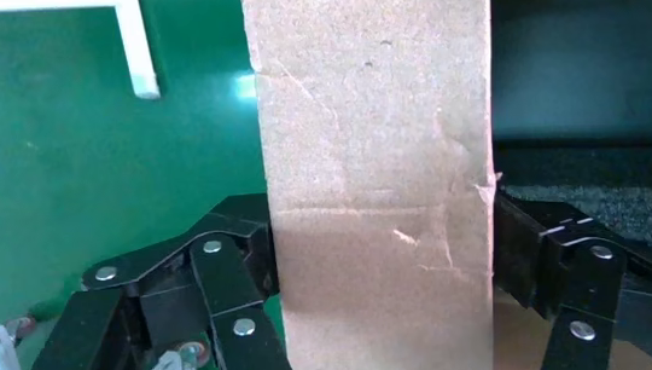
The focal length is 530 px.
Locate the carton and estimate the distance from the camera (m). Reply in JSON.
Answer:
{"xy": [376, 143], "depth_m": 0.124}

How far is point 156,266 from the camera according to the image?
11.6cm

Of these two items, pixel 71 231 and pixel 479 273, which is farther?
pixel 71 231

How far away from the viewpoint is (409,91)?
0.391 feet

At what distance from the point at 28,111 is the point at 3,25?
0.249m

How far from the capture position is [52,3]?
3.592 ft

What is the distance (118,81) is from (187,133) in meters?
0.229

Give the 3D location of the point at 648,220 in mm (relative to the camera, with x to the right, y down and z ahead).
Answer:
(219, 24, 347)

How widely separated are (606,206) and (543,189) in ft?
0.139

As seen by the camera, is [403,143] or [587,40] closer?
[403,143]

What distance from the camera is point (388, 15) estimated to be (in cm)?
11.5

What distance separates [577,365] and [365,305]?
6.1cm

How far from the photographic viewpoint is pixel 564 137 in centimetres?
44.0

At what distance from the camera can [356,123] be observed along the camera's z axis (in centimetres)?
12.3

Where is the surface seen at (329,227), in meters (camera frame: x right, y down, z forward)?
(0.001, 0.011, 0.132)

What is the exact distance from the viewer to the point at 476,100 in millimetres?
117

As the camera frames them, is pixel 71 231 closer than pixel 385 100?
No

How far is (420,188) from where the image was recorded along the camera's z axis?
12.5 cm
